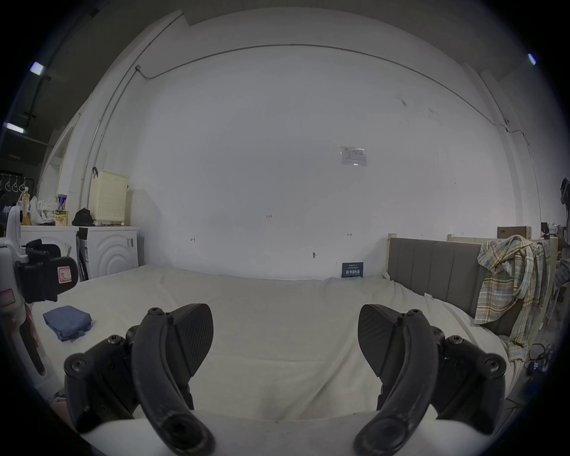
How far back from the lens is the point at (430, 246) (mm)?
The camera is 659 mm from the point at (430, 246).
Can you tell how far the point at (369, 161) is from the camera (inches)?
Maybe 48.6 in.
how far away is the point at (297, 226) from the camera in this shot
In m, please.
Somewhere near 1.247 m.
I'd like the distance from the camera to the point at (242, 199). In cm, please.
It's about 126.8 cm away.
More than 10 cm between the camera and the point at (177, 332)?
No
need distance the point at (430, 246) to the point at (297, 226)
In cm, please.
Roughly 89.5 cm.
